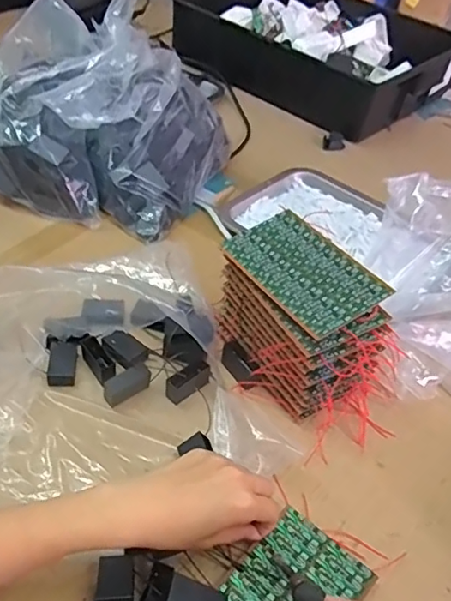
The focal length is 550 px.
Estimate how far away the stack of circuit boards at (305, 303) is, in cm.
57.7
